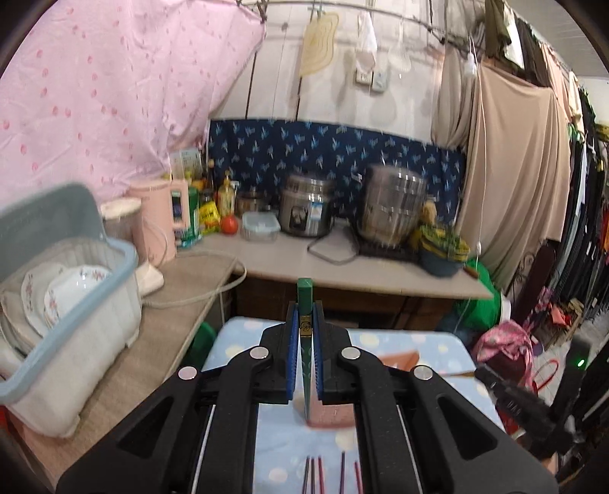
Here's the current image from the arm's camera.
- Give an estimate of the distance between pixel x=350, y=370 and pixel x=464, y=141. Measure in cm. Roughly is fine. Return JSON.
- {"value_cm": 146}
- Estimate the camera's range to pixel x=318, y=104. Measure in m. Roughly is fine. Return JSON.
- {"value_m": 1.12}
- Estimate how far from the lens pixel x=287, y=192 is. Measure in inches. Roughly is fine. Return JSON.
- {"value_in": 38}
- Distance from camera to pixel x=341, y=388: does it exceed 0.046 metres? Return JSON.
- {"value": true}
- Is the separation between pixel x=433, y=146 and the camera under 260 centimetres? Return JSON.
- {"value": true}
